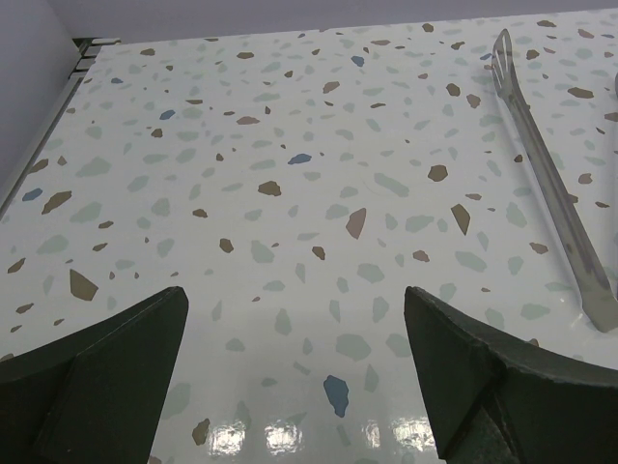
please estimate depth for pixel <445, 334>
[A] 0.033 m
[B] 0.059 m
[C] 0.106 m
[D] 0.018 m
[C] 0.106 m
between pixel <95, 338> and pixel <187, 175> which is further from camera
[A] pixel <187, 175>
[B] pixel <95, 338>
[A] pixel <187, 175>
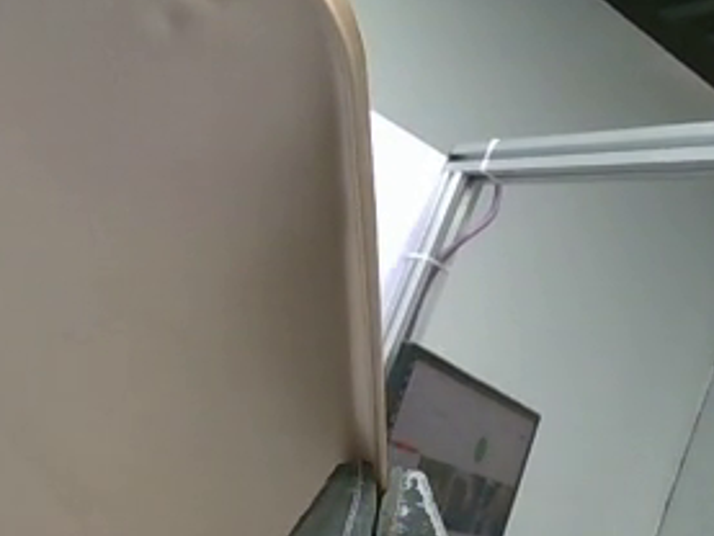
please estimate depth for pixel <516, 369>
[A] 8.460 m
[B] 4.231 m
[C] 5.983 m
[D] 2.992 m
[D] 2.992 m
between pixel <253, 269> and pixel <537, 19> which is further from camera
[A] pixel <537, 19>
[B] pixel <253, 269>
[A] pixel <537, 19>
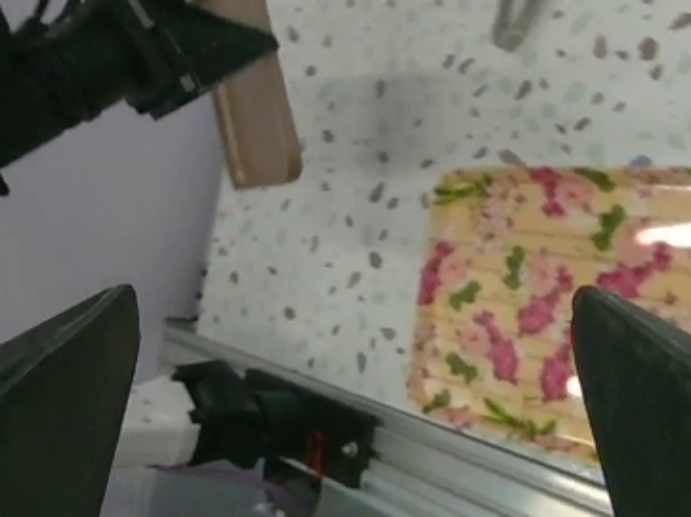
please estimate depth for pixel <293, 149>
[A] 1.424 m
[B] 2.316 m
[C] 0.539 m
[D] 0.876 m
[C] 0.539 m
between pixel <510, 14> and pixel <65, 512> which is further from camera
[A] pixel <510, 14>
[B] pixel <65, 512>
[A] pixel <510, 14>
